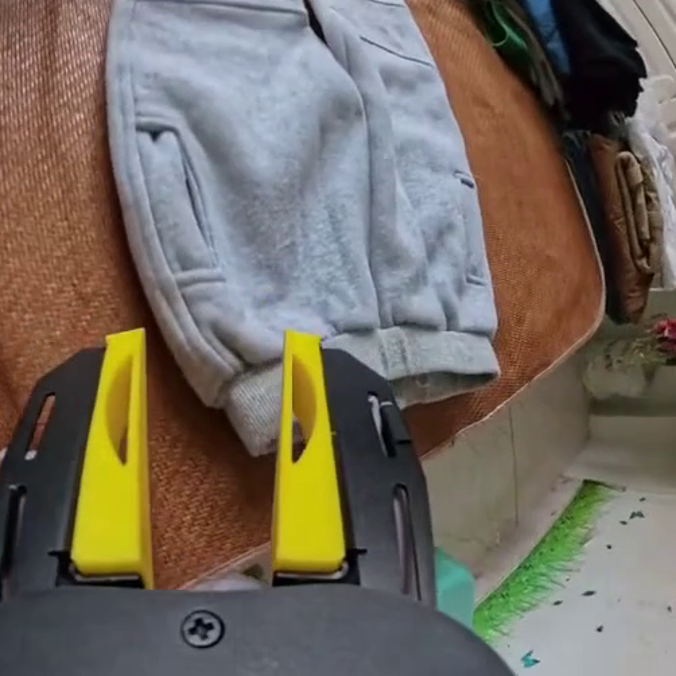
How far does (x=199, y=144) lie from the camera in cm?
21.7

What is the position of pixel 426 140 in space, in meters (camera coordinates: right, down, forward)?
(0.098, -0.193, 0.354)

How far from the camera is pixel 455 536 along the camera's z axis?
1176 millimetres

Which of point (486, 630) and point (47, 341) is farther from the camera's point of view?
point (486, 630)

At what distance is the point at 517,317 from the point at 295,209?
1.059 feet

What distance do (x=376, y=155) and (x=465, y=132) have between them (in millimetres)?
233

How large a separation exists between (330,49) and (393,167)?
0.458 feet

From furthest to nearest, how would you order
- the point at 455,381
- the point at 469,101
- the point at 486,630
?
the point at 486,630, the point at 469,101, the point at 455,381

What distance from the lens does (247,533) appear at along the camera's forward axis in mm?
224

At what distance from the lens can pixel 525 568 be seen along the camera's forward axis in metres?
1.224

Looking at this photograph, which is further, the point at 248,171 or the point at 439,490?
the point at 439,490

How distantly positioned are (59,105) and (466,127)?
0.457m

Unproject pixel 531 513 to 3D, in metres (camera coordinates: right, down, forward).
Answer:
(0.875, 0.727, 1.472)

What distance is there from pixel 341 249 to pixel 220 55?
0.616 feet

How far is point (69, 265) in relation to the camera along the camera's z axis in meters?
0.169

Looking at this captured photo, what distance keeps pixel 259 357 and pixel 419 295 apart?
0.143m

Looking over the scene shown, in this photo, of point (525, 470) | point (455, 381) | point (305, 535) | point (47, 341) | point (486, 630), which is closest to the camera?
point (305, 535)

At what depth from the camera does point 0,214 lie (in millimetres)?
145

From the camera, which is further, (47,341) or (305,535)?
(47,341)

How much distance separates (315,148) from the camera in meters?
0.262

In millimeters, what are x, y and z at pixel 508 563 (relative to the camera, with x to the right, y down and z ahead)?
(709, 836, 1274)

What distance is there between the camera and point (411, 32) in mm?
401

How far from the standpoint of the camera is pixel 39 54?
160 mm
